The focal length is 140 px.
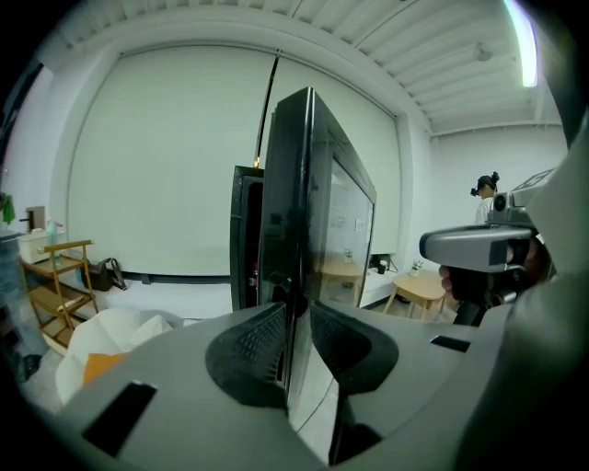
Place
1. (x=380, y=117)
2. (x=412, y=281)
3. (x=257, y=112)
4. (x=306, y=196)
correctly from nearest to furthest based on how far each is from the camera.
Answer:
(x=306, y=196), (x=257, y=112), (x=412, y=281), (x=380, y=117)

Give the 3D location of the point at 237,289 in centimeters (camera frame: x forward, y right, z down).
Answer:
(29.8, -13.5, 12.7)

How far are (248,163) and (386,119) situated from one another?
6.265ft

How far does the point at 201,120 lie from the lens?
688 millimetres

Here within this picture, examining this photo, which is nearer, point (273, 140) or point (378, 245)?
point (273, 140)

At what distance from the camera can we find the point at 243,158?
859 mm

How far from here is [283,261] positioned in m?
0.102

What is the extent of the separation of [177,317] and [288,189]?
3.418 feet

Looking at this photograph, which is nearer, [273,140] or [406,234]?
[273,140]

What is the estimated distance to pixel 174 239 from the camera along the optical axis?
75.0cm

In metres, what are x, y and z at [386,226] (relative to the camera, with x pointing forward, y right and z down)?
(1.466, 1.061, -0.096)

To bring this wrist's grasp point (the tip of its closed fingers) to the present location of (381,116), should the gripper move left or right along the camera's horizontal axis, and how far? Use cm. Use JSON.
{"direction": "right", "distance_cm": 109.9}

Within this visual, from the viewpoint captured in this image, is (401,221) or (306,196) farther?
(401,221)

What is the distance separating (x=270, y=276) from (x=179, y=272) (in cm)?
106.6

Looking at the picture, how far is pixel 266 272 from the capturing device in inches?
4.28

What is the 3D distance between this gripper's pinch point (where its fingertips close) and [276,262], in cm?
4.0

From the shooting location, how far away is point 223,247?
2.925 ft

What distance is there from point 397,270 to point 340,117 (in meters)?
1.920

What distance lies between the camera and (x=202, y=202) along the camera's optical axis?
798 millimetres

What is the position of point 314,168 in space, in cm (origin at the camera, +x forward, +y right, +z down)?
(10.0, 1.4, -5.1)

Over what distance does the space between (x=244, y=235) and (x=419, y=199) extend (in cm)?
215.4

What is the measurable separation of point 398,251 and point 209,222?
2061 mm

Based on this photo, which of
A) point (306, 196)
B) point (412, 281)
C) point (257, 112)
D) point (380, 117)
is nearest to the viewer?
point (306, 196)

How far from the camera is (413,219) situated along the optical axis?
1442mm

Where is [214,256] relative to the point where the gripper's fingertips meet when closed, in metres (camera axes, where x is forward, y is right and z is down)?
(0.766, -0.567, 0.094)

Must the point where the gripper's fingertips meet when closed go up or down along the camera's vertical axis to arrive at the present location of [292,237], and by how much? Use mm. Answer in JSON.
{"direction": "up", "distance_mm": 51}

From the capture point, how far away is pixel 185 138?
674mm
